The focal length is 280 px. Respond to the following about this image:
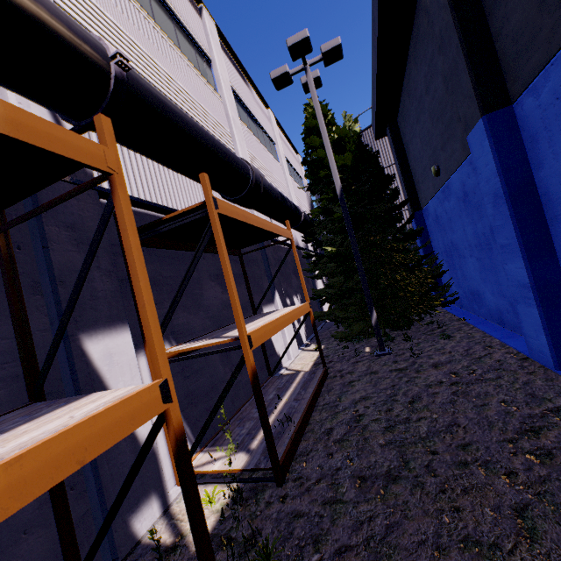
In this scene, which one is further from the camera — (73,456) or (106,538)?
(106,538)

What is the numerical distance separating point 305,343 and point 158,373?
450 inches

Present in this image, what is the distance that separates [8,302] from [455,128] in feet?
34.4

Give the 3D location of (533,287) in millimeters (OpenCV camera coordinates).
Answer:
(4786, 124, 5309)

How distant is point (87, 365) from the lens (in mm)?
3641

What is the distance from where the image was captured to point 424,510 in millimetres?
3125

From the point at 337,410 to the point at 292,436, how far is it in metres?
1.46

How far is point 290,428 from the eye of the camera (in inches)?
208

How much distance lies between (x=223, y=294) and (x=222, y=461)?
13.2ft

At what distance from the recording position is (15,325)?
3145 millimetres

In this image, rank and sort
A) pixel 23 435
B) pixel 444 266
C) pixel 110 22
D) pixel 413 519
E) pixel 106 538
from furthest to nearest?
pixel 444 266 > pixel 110 22 > pixel 106 538 > pixel 413 519 > pixel 23 435

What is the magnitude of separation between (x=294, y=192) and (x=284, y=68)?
1048 centimetres

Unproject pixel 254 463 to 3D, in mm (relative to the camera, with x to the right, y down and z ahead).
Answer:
(-412, 2909, 4465)

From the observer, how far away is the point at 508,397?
191 inches

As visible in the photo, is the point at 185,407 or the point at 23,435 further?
the point at 185,407

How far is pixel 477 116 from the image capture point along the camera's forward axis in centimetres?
561

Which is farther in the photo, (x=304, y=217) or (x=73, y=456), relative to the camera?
(x=304, y=217)

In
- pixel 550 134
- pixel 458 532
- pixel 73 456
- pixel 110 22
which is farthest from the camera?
pixel 110 22

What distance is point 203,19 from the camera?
11555 mm

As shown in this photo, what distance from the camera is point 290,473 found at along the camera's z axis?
170 inches

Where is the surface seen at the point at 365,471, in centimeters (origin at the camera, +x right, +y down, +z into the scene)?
(120, 270, 397)

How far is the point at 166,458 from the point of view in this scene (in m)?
4.67

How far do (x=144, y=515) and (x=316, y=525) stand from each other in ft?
7.84
